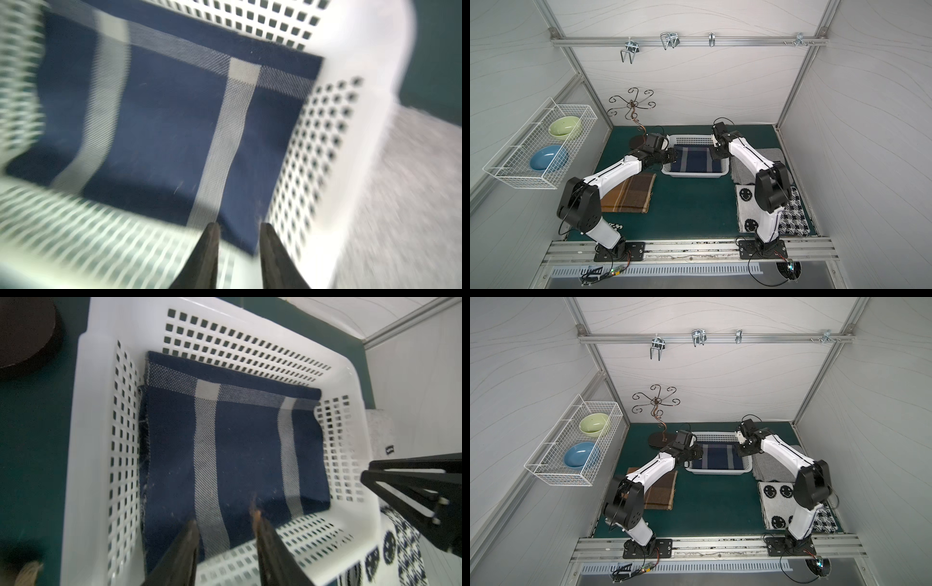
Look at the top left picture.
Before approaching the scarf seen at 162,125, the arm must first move 0.086m to the left and 0.021m up.
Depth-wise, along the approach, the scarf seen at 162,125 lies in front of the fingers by 0.115m.
